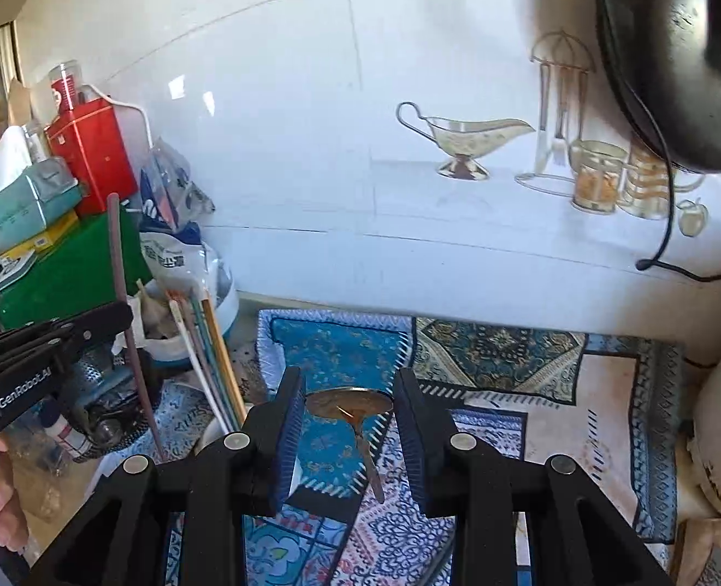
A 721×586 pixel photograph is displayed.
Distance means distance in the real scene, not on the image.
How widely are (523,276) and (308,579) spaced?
408mm

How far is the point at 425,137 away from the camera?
1.002ft

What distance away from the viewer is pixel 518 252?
1.140ft

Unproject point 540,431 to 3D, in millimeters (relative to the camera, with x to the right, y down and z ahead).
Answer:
(224, 169, 348)

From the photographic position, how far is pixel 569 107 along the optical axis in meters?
0.232

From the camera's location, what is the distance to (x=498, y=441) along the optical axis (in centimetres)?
34.9

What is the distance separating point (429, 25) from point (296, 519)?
0.509 metres

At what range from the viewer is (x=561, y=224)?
0.308 metres

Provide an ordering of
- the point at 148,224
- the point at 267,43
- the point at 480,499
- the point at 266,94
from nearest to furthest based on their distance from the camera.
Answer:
the point at 480,499, the point at 267,43, the point at 266,94, the point at 148,224

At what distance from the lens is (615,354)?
36.0 cm

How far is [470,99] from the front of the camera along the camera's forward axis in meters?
0.266

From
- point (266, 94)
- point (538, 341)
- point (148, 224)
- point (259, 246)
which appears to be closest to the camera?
point (266, 94)

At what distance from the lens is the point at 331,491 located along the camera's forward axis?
1.074 ft

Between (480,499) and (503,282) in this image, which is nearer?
(480,499)

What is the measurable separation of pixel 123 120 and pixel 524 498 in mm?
632

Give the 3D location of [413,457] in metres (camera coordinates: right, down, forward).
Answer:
(0.015, 0.045, 0.084)

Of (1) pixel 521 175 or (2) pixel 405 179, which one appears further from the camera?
(2) pixel 405 179

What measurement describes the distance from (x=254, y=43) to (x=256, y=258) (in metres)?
0.310

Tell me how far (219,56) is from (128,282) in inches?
15.27

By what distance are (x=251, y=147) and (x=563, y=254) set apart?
1.272ft

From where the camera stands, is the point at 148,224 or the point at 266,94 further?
the point at 148,224

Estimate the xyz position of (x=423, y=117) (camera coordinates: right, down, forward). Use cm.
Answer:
(6.3, -17.0, 29.3)

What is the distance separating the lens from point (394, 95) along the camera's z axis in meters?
0.287
